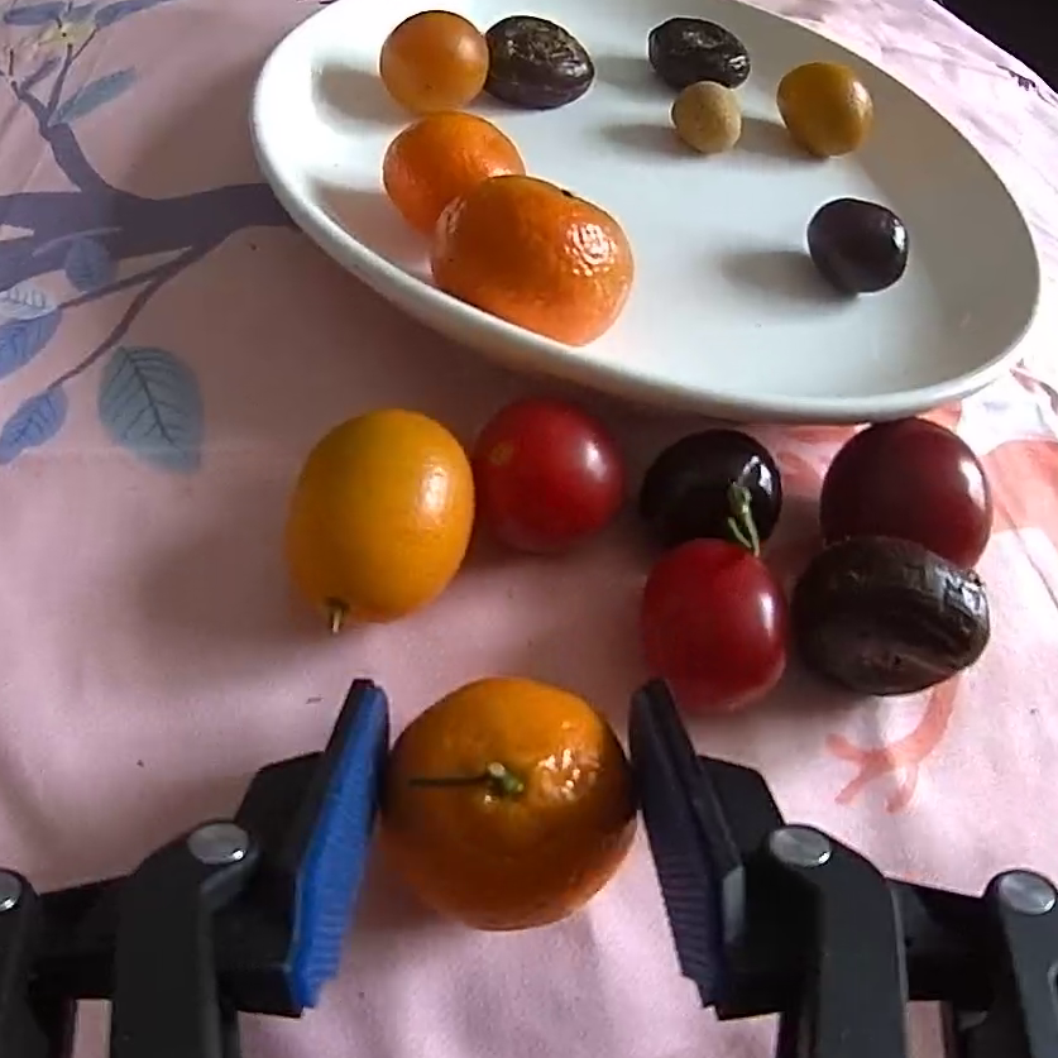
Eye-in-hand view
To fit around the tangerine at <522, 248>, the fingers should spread 1.7 inches.
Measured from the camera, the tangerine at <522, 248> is 6.0 inches away.
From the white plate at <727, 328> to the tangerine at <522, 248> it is 2.9 inches.
